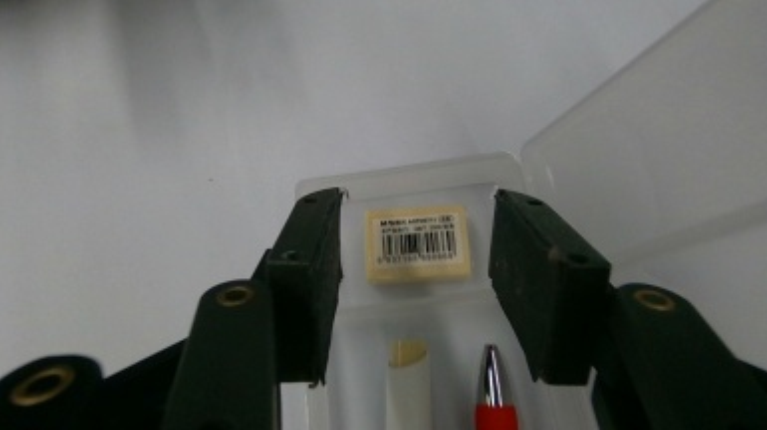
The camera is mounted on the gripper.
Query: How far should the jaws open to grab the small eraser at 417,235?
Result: Measured across, the small eraser at 417,235 comes to 30 millimeters.
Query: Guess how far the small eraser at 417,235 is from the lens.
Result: Seen from the camera, the small eraser at 417,235 lies at a depth of 133 millimeters.
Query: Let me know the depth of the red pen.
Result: Along the camera's viewing axis, the red pen is 120 millimeters out.
